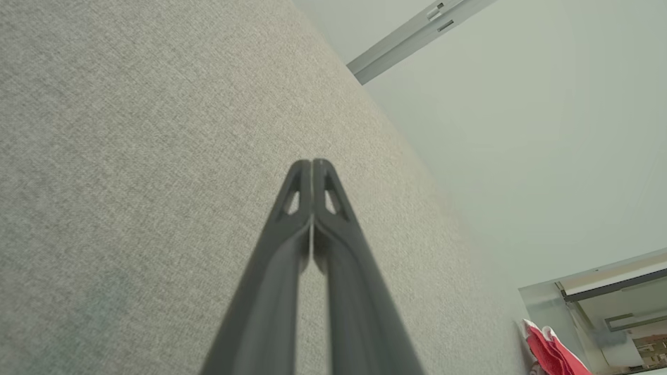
Report the depth value at pixel (101, 285).
Roughly 134 mm.

Pixel (527, 242) from pixel (525, 72), distance?
Roughly 598 mm.

What's the camera's distance to pixel (525, 72)?
Roughly 773 mm.

